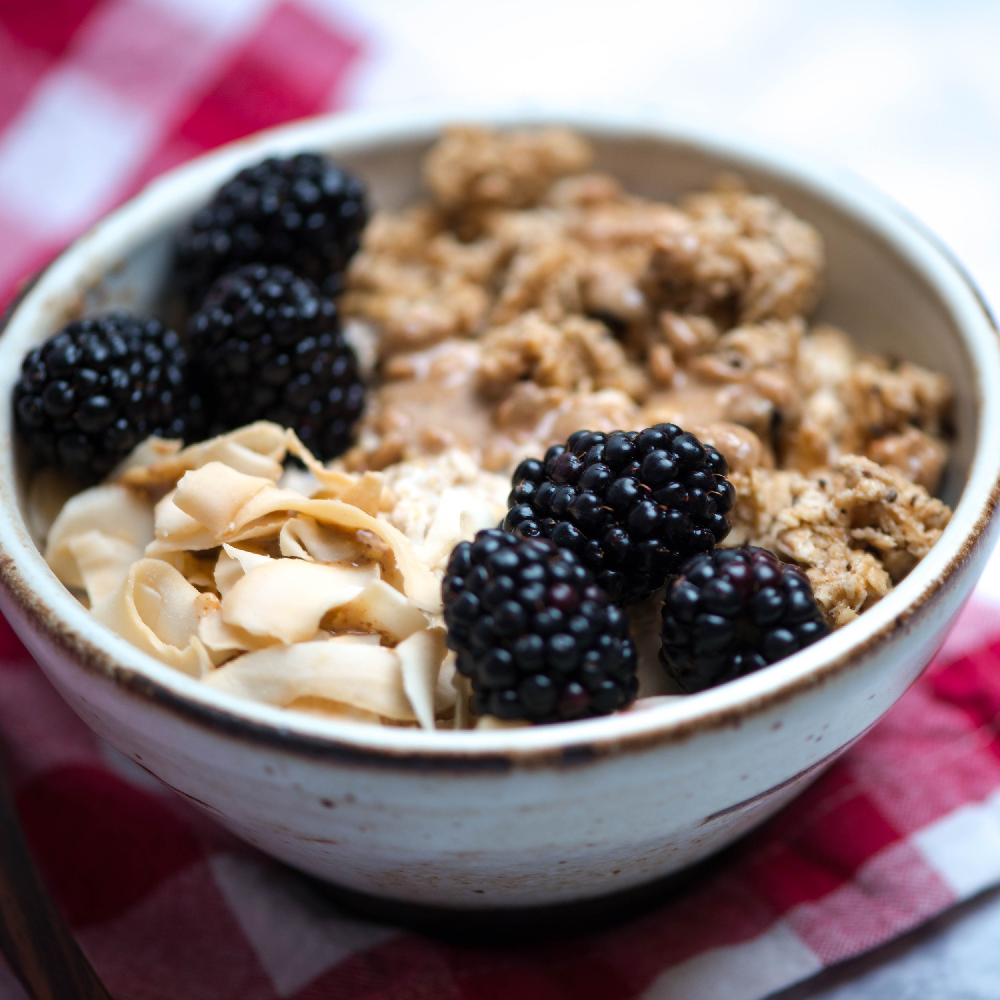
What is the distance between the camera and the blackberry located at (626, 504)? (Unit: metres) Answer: About 0.187 m.
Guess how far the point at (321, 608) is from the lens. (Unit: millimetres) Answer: Approximately 188 mm.
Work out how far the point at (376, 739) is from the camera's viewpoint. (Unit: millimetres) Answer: I'd say 167 mm.
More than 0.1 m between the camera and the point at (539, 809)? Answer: Yep
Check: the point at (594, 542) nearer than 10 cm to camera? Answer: Nope
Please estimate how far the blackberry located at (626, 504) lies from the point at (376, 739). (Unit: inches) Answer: The distance is about 1.6 in.
